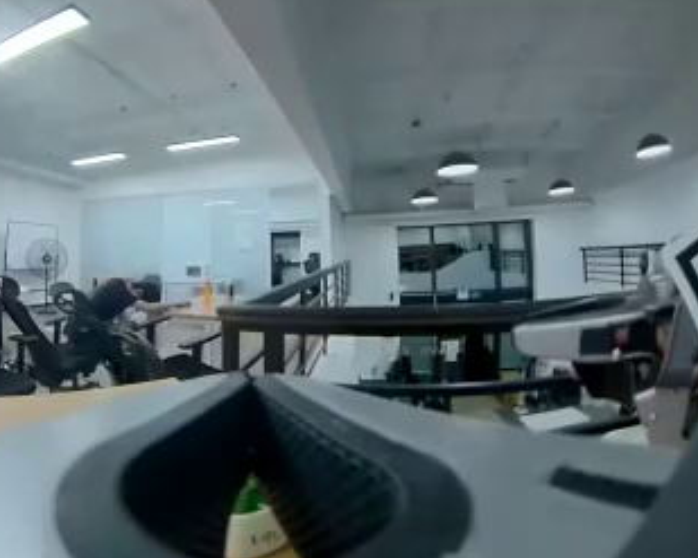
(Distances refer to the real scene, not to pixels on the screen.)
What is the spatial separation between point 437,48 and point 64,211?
647.6cm

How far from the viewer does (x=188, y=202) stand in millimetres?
5159

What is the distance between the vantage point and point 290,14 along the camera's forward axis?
1412mm

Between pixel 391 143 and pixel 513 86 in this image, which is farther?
pixel 391 143

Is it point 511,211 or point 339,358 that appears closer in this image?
point 339,358

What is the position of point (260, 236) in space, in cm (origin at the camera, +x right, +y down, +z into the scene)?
(-145.2, -69.7, 552.6)

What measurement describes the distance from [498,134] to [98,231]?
25.487 ft

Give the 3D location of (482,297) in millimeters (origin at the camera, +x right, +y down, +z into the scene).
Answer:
(2784, 422, 7333)

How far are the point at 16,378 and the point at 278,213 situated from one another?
16.765 ft

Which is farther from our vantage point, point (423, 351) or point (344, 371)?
point (423, 351)

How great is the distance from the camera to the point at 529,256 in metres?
7.403

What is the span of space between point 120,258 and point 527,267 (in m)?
8.057

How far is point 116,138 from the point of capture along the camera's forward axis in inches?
184.18

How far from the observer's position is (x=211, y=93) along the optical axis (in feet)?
13.126

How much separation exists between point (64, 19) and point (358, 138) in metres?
5.338

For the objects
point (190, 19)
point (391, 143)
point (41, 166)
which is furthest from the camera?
point (391, 143)

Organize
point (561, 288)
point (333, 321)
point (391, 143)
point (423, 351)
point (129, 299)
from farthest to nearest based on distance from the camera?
point (423, 351) → point (561, 288) → point (391, 143) → point (129, 299) → point (333, 321)

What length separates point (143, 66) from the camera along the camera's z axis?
302.4cm

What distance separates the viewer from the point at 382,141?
20.799ft

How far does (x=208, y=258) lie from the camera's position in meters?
5.249

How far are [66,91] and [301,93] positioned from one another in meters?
3.881

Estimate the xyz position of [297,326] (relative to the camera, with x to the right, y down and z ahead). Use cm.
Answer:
(-15.3, 14.6, 104.1)

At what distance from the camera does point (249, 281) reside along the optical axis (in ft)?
17.875
